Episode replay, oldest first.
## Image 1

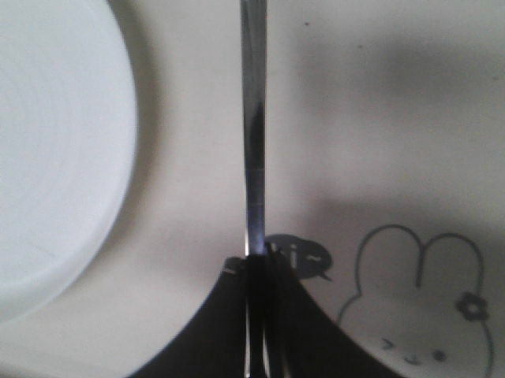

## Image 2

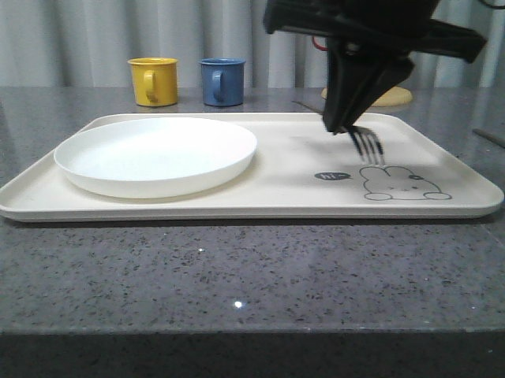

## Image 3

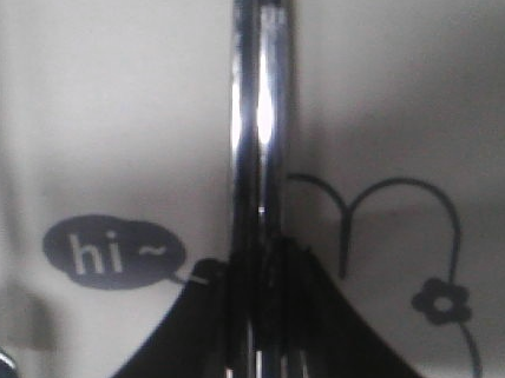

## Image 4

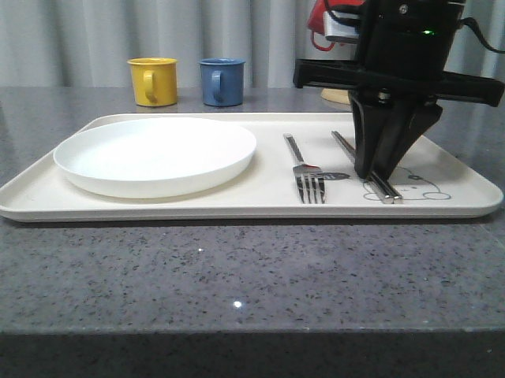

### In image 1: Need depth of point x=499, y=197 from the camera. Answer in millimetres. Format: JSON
{"estimate_mm": 154}

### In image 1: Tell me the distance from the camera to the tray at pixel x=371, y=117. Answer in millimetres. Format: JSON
{"estimate_mm": 161}

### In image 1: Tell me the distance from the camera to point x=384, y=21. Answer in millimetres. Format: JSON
{"estimate_mm": 160}

